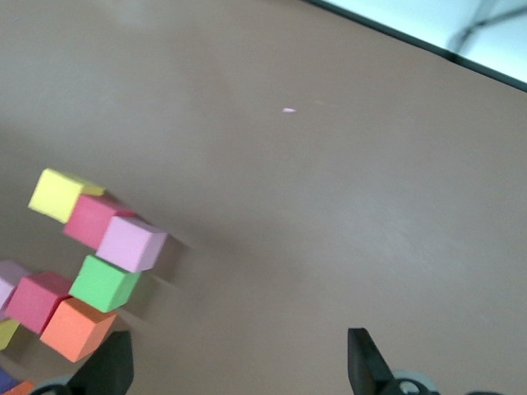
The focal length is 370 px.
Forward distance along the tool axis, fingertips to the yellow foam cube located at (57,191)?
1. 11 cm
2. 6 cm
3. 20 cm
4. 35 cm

4.

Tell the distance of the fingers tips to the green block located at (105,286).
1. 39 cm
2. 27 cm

1.

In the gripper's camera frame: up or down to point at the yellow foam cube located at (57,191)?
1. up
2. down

1.

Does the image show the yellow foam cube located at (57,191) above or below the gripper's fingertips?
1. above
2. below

1.

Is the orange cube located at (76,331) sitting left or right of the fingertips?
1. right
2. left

2.

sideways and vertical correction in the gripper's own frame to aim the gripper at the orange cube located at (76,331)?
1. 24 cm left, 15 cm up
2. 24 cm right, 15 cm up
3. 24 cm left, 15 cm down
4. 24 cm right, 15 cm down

3.

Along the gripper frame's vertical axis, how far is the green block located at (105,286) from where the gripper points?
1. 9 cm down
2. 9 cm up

1.

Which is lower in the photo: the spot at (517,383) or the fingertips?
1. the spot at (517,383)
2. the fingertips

1.

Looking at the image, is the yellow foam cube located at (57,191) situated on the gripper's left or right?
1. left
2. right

1.

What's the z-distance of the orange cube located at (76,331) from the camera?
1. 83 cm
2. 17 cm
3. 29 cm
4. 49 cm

4.

